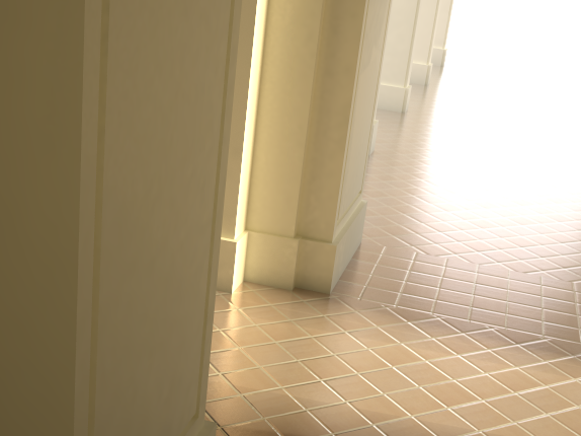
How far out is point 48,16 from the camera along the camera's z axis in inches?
95.2

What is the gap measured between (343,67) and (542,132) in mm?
9745

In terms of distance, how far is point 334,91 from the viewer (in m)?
6.86

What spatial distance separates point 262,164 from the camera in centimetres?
705

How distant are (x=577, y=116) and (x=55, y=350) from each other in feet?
54.9

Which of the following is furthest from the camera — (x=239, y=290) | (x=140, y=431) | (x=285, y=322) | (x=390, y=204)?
(x=390, y=204)

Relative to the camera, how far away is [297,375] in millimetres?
5805

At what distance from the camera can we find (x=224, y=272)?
6.99 m

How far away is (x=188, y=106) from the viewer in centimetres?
329

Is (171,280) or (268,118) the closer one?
(171,280)

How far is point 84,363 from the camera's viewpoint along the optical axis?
2757mm

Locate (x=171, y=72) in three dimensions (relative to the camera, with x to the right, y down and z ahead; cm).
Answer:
(-40, -49, 307)

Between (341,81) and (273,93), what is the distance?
1.72 feet

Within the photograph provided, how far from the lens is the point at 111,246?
2.82 m

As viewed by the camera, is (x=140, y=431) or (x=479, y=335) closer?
(x=140, y=431)

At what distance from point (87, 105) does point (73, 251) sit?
0.42 meters

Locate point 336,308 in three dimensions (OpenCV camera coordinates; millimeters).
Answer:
(365, 718, 6974)

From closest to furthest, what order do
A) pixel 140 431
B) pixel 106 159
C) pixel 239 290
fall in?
pixel 106 159 → pixel 140 431 → pixel 239 290

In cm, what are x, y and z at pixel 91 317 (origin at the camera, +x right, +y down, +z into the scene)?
(-63, 32, 281)

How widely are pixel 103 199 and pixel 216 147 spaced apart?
1063 mm

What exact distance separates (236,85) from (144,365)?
3.65m

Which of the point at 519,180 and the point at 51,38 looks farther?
the point at 519,180

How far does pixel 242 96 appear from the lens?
6632mm
